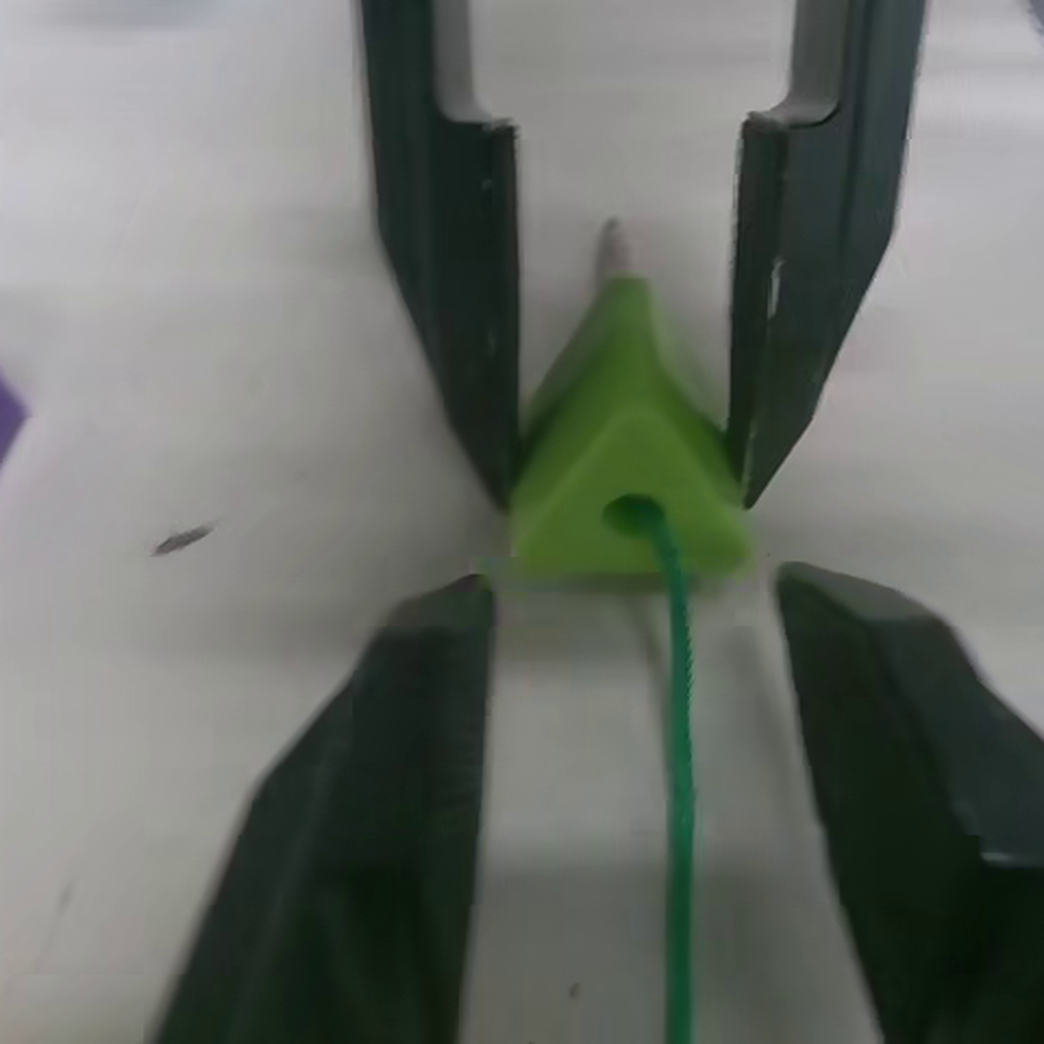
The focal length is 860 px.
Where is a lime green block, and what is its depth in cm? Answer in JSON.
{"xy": [616, 433], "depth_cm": 9.8}
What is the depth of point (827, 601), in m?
0.081
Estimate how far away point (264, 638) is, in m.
0.114
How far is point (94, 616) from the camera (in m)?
0.116
